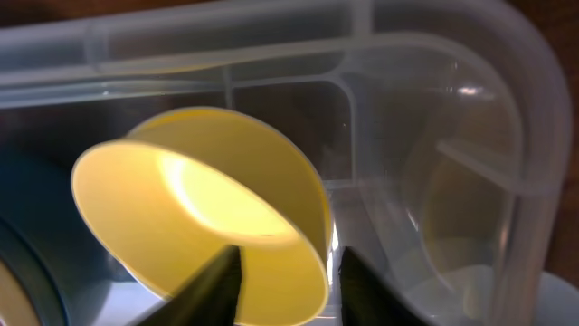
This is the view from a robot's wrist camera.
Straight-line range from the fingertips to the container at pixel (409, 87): 5.1 inches.
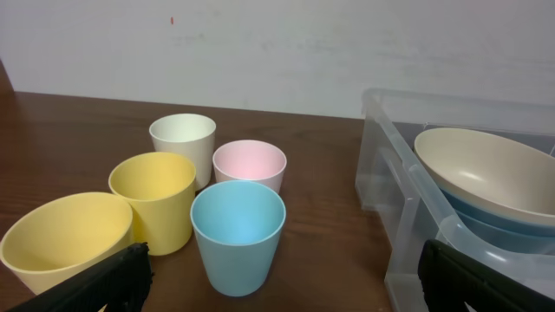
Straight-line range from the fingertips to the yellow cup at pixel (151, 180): 9.5 inches.
